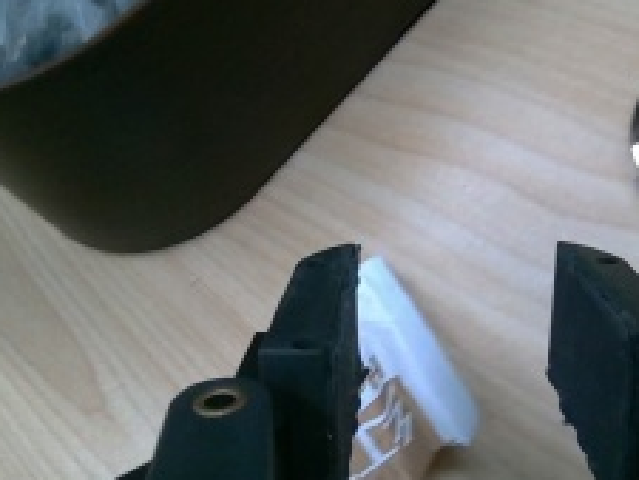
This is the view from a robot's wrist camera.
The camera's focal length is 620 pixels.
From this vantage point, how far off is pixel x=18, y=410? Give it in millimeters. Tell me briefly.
From where the picture was taken, pixel x=18, y=410 is about 170 mm away.
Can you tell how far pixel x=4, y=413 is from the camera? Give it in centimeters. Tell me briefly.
The distance between the lens and pixel x=4, y=413 is 17.1 cm.
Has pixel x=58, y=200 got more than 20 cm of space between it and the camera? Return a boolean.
false
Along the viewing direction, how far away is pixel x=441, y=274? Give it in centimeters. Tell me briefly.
Pixel x=441, y=274 sits 15.1 cm from the camera.
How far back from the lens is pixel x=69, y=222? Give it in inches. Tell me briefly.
The z-distance from the camera to pixel x=69, y=222 is 6.9 in.
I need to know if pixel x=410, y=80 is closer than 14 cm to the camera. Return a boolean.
false
